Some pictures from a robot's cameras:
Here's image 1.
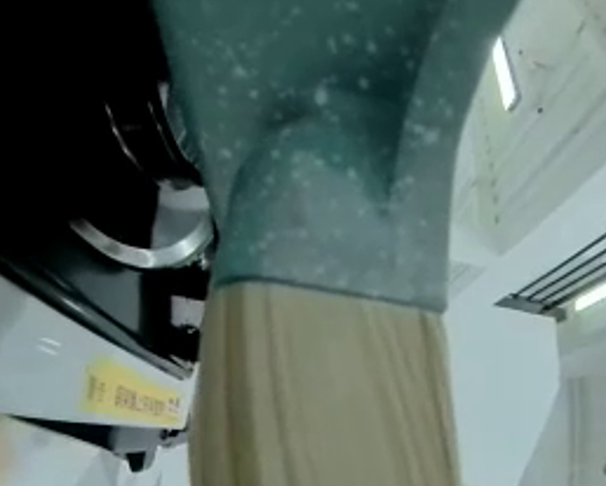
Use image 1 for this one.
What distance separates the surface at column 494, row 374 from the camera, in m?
About 3.02 m.

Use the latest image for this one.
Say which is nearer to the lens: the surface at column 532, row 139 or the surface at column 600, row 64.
The surface at column 600, row 64.

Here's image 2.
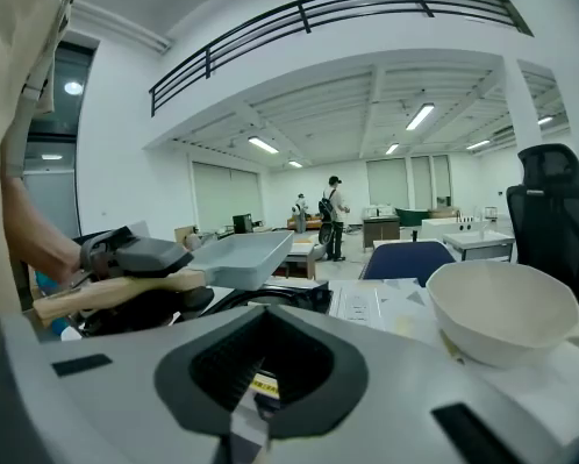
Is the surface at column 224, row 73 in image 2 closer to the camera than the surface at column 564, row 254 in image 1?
Yes.

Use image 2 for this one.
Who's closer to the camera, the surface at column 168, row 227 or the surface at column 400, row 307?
The surface at column 400, row 307.

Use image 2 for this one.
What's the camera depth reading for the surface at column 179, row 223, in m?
About 3.30 m.

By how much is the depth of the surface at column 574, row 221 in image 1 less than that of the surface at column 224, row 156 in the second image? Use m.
2.50 m.

